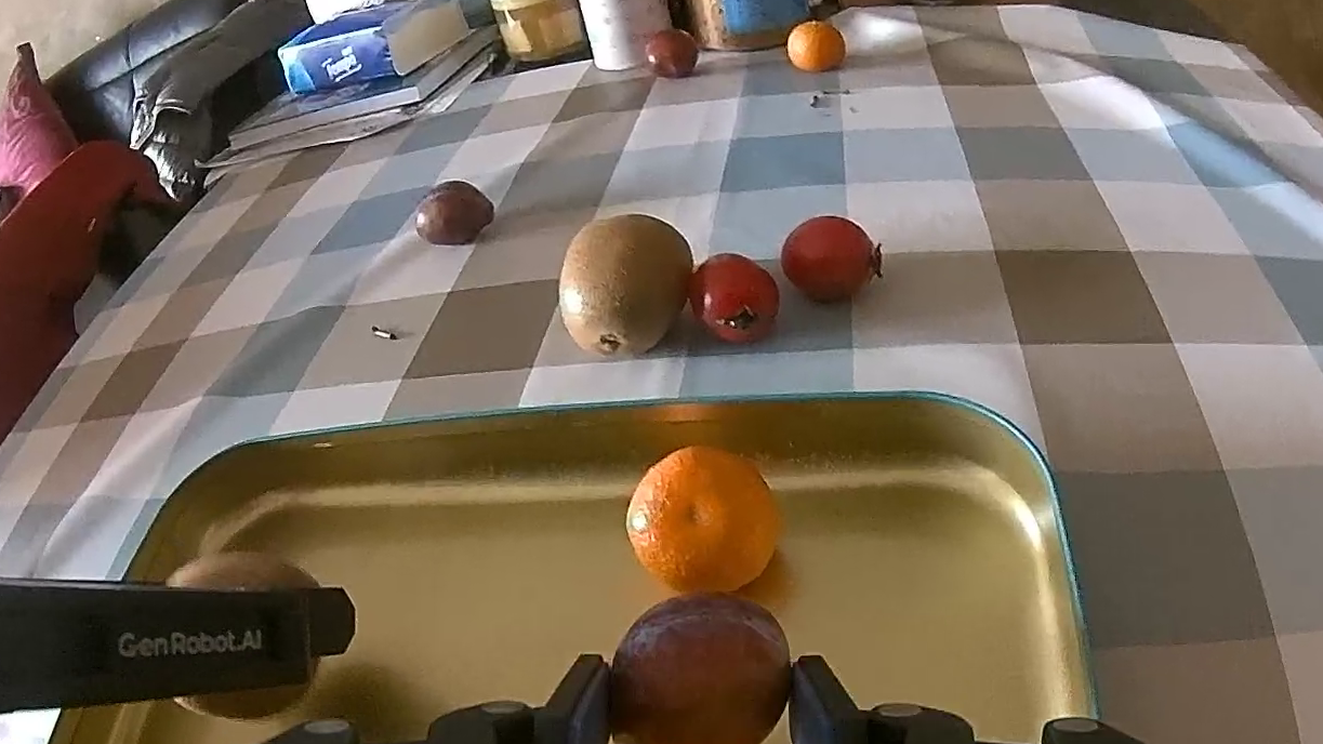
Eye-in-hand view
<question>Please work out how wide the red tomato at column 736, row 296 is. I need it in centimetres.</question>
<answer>Around 3.3 cm</answer>
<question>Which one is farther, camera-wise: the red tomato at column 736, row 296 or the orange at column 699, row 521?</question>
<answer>The red tomato</answer>
